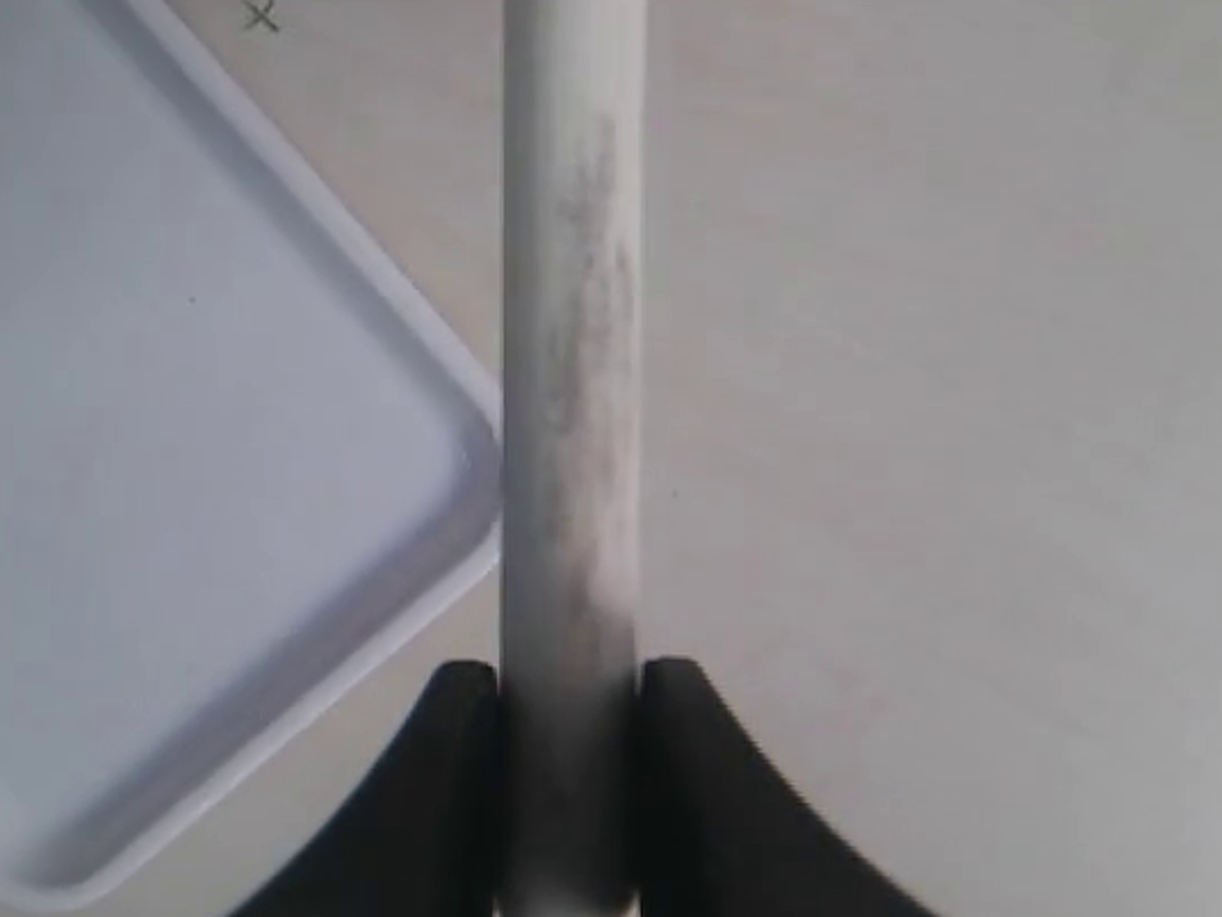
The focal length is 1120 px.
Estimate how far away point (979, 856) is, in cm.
26.5
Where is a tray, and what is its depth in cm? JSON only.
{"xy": [450, 505], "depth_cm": 26.5}
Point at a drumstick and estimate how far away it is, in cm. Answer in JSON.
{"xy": [573, 388], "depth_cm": 10.3}
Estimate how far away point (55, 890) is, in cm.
29.5
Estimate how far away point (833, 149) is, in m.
0.24
